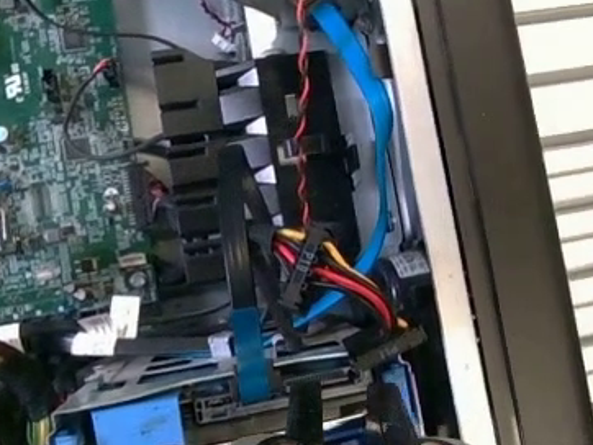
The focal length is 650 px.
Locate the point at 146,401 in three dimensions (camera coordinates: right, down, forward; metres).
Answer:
(-0.047, 0.057, 0.203)

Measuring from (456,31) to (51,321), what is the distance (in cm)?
20.6

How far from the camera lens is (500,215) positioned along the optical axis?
202mm

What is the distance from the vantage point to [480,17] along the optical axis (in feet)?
0.68

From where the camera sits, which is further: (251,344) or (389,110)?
(389,110)

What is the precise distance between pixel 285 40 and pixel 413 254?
0.11 metres

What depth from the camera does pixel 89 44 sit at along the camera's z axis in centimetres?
34.4

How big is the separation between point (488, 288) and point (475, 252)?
0.039ft

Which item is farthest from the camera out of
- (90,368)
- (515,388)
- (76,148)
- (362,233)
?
(76,148)

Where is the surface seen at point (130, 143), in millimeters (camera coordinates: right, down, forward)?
(-88, -42, 342)

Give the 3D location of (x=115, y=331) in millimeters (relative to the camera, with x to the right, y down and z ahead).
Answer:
(-77, 46, 274)

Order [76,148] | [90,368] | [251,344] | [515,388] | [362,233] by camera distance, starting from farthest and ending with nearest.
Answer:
[76,148], [90,368], [362,233], [515,388], [251,344]

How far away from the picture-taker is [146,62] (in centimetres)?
35.4

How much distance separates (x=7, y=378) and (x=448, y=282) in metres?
0.18

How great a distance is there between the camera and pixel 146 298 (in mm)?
338

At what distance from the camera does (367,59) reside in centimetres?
21.4

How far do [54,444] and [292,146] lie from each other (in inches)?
5.37

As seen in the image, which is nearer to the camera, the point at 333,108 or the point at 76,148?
the point at 333,108

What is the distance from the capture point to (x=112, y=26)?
0.35 meters

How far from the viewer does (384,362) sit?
21.3 centimetres

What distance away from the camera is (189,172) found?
269 millimetres

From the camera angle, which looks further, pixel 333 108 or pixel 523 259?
pixel 333 108
